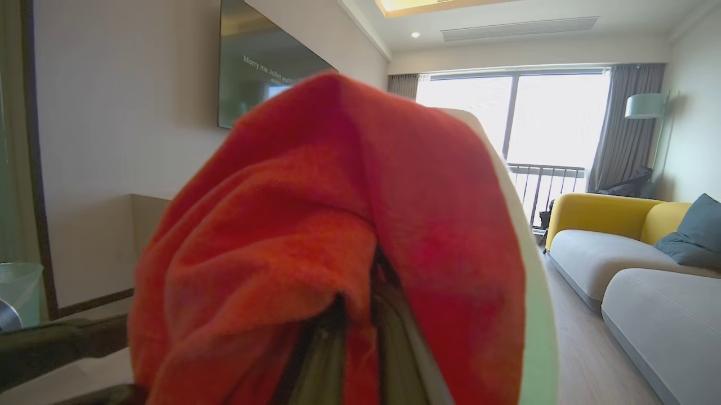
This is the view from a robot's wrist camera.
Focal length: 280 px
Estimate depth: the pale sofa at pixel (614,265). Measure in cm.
129.9 centimeters
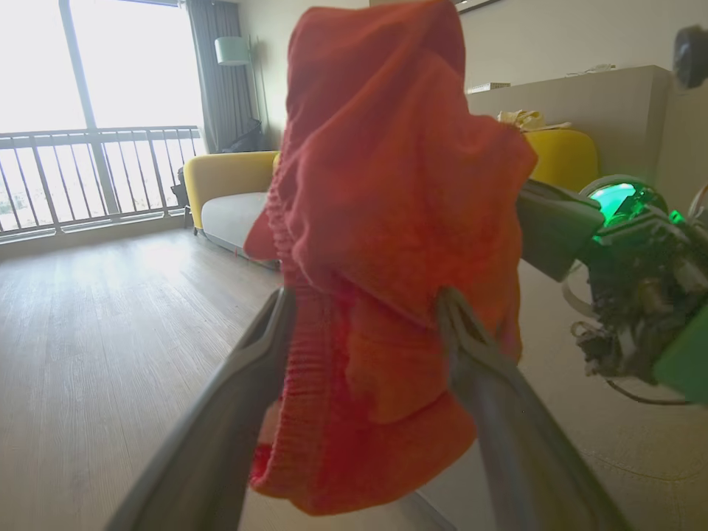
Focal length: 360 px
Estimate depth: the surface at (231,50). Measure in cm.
305.5 centimeters
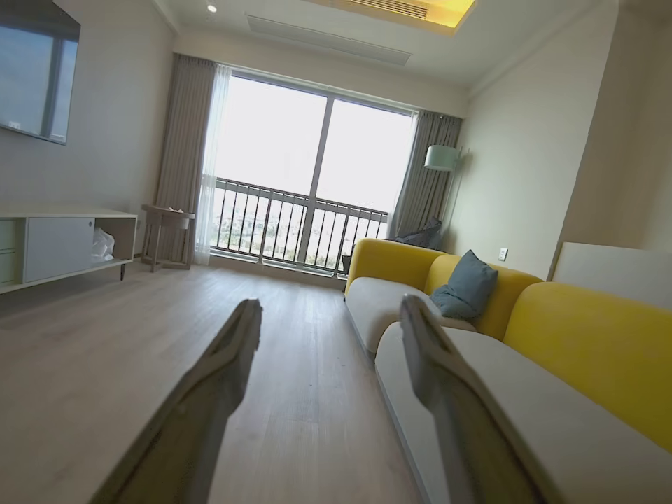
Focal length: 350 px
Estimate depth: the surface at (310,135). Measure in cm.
352.6 centimeters
